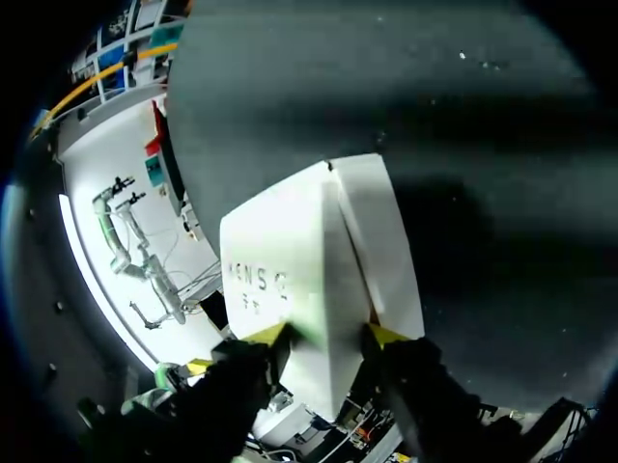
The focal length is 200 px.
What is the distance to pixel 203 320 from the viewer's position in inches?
106.06

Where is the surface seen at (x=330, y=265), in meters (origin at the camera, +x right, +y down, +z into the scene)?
(0.004, 0.009, 0.095)

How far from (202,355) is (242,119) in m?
3.694

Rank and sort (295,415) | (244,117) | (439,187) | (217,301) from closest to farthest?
(439,187)
(244,117)
(217,301)
(295,415)

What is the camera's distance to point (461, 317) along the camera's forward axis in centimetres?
10.8

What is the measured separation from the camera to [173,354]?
2240mm

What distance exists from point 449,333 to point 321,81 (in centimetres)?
19.5

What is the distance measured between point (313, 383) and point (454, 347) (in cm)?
11.3

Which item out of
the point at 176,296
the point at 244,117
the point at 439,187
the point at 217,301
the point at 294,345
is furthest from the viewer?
the point at 217,301

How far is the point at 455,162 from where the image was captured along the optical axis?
0.073 meters

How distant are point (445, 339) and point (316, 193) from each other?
0.144 m

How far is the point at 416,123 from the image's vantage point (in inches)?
3.00

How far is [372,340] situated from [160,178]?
7.588 feet

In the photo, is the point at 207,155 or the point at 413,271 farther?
the point at 207,155

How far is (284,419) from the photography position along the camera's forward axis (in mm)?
2989

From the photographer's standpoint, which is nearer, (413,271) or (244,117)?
(413,271)

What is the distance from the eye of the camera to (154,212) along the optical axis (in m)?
2.098

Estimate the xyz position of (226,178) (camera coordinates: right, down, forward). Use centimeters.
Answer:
(-14.2, -10.1, 26.2)

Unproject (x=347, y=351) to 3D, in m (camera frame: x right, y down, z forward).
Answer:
(0.014, 0.059, 0.104)

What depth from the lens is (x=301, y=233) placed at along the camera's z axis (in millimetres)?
101

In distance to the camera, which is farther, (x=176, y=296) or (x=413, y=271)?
(x=176, y=296)

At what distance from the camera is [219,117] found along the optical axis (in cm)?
19.4

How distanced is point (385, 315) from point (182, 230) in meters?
3.129
